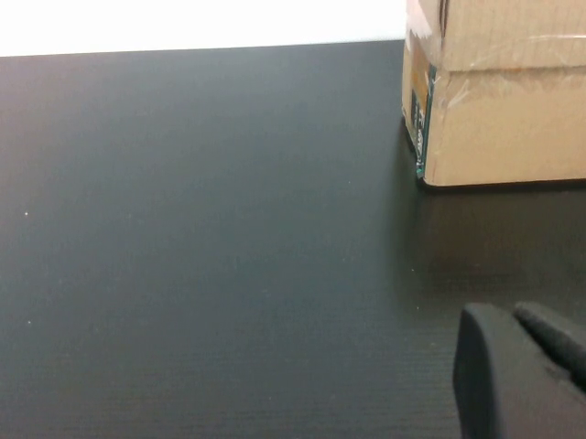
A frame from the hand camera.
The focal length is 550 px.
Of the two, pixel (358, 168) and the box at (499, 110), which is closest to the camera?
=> Should be the box at (499, 110).
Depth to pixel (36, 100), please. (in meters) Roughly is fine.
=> Estimated at 0.47 m.
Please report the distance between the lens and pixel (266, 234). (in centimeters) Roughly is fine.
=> Estimated at 32 cm.
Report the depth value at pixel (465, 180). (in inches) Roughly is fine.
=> Looks like 13 in.
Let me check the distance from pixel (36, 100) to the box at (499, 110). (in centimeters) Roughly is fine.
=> About 37 cm apart.
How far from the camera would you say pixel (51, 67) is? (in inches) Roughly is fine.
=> It's 20 in away.
